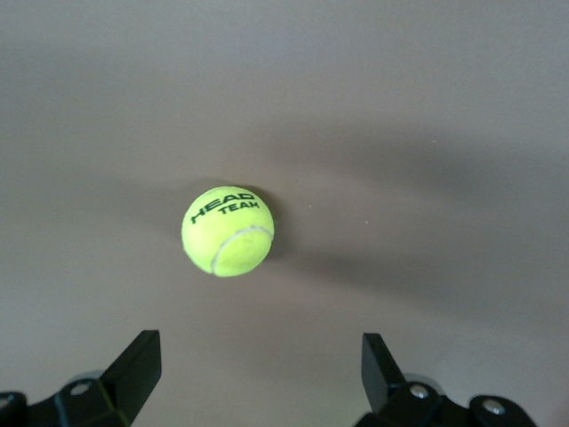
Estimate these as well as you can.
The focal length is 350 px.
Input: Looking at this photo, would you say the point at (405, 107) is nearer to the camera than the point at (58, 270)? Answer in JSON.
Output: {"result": true}
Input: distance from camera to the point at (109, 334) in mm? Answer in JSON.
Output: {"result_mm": 361}
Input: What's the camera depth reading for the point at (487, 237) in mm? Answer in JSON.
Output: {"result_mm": 276}
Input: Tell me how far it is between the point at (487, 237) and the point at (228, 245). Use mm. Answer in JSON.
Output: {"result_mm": 206}
